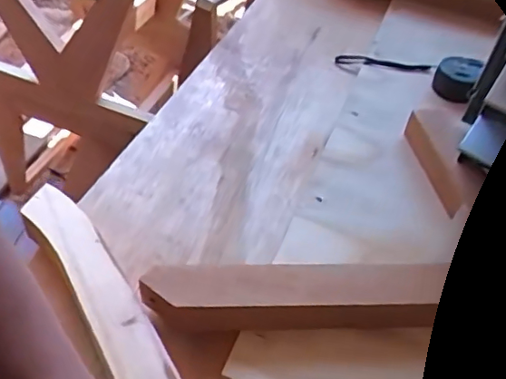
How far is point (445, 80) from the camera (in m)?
0.780
